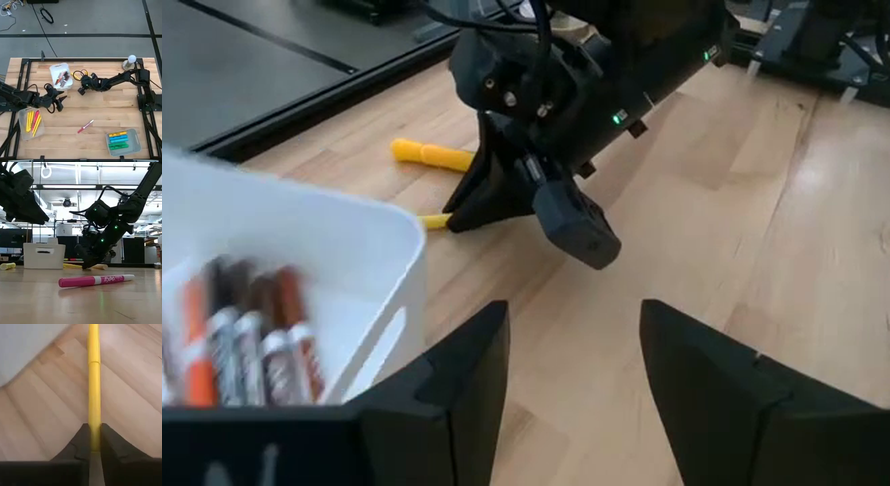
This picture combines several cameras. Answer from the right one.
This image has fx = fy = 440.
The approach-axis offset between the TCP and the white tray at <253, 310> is 0.123 m.
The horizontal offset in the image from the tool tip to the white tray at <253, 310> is 0.174 m to the left.
